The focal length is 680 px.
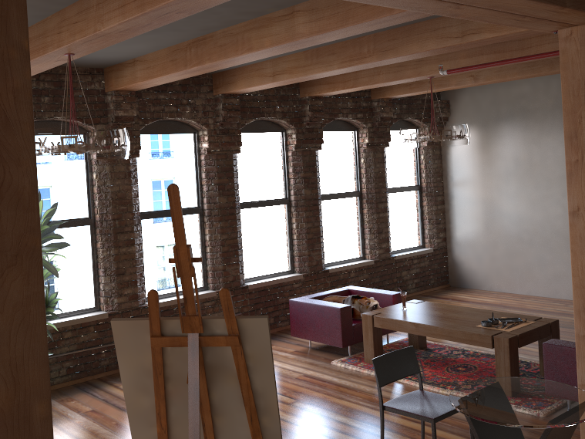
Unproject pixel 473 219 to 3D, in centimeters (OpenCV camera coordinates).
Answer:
(295, -1, 1128)

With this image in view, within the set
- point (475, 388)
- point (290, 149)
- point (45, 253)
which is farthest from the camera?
point (290, 149)

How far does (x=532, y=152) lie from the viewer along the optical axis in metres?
10.4

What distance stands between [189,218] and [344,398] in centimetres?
313

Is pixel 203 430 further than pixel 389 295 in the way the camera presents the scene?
No

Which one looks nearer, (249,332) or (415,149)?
(249,332)

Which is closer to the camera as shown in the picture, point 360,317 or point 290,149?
point 360,317

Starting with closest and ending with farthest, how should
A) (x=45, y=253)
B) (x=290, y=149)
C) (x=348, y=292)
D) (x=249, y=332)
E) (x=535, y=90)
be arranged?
(x=249, y=332) < (x=45, y=253) < (x=348, y=292) < (x=290, y=149) < (x=535, y=90)

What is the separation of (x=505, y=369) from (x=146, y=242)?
4197mm

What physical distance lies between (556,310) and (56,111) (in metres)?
7.00

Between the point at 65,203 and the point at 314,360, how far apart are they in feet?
10.7

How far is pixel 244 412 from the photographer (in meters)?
3.04

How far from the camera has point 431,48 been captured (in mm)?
5935

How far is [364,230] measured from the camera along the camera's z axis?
10543 millimetres

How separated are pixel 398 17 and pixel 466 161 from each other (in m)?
7.13

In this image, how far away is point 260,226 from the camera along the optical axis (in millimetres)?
9232

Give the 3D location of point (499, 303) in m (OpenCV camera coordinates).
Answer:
(3.02, 1.22, 10.21)

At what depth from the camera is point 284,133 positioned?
9455 mm

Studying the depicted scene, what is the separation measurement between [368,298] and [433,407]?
13.0 ft

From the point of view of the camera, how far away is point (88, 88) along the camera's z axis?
7.30 meters

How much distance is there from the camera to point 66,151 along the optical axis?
4.69 meters

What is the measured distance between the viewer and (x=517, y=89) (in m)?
10.4

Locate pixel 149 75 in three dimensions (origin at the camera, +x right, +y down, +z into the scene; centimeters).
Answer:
(-143, -144, 670)
